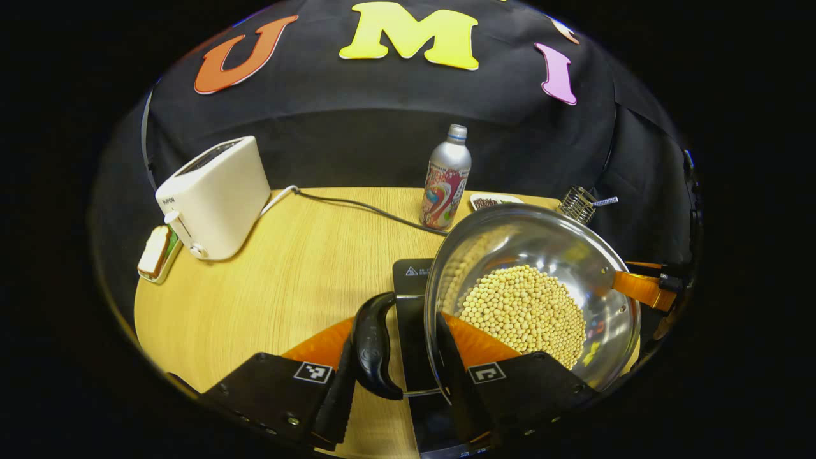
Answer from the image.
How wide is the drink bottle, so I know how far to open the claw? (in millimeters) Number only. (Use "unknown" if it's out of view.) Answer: 59
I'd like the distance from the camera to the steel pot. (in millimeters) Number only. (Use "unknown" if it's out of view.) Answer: 199
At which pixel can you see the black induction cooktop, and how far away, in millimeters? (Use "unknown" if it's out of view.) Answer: (411, 275), 197 mm
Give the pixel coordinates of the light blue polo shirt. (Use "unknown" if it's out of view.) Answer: unknown
